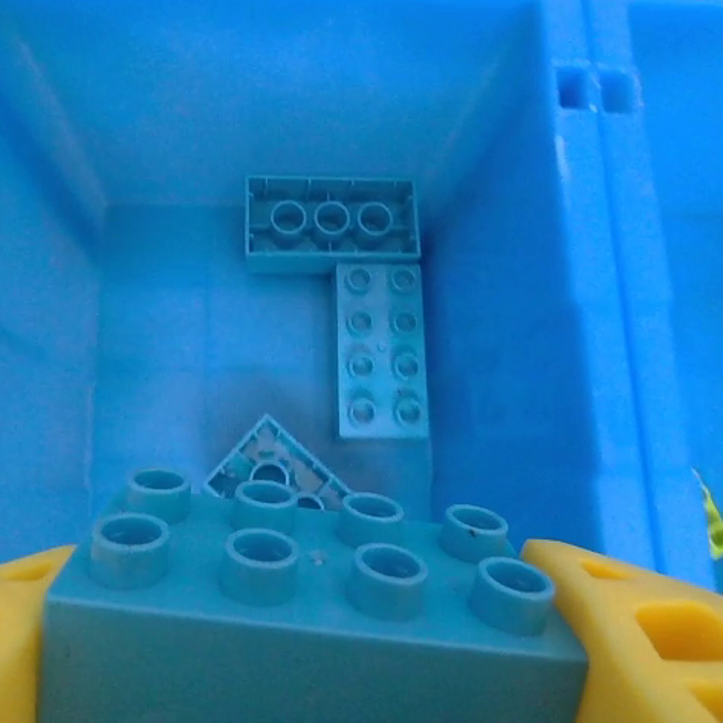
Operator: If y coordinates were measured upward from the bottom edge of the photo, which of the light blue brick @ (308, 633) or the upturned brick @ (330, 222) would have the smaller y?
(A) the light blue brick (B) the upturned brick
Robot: A
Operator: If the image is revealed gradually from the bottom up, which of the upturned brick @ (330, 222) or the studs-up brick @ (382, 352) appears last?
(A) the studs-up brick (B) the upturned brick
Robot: B
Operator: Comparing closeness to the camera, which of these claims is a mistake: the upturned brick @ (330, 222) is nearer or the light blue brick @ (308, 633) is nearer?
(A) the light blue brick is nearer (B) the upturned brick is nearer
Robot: B
